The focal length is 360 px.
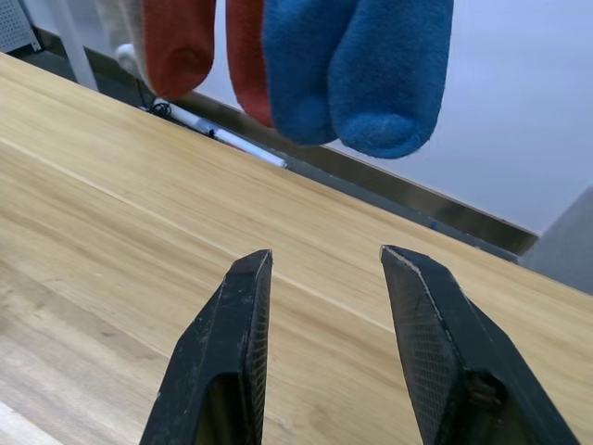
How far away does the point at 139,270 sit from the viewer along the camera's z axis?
0.25 metres

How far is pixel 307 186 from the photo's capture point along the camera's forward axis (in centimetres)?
31.5

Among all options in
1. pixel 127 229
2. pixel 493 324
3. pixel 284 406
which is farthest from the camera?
pixel 127 229

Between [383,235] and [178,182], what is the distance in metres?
0.18

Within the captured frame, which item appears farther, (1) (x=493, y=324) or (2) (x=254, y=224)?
(2) (x=254, y=224)

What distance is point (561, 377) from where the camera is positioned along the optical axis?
22.0 centimetres

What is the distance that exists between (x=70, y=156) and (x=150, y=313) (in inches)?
7.46

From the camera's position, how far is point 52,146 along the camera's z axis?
332 mm

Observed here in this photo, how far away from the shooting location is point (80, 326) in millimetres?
222

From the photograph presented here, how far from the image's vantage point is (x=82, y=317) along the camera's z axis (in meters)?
0.23

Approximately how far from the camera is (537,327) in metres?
0.24

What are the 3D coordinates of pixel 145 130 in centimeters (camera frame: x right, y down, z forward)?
(-15.2, -9.3, 35.6)

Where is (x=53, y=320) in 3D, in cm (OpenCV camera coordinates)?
(-15.4, 6.0, 22.4)

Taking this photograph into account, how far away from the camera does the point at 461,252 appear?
0.28 m

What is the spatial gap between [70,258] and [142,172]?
9.6 cm

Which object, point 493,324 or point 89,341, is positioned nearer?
point 493,324

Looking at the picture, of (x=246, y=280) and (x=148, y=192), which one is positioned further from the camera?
(x=148, y=192)

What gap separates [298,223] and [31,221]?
207 millimetres

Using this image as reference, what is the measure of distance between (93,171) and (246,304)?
303mm

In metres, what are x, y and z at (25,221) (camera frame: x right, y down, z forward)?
(-0.211, -0.003, 0.275)

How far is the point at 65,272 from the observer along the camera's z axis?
0.25m

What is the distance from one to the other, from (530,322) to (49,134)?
17.20 inches

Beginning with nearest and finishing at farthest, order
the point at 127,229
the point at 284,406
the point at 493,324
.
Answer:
the point at 493,324 → the point at 284,406 → the point at 127,229
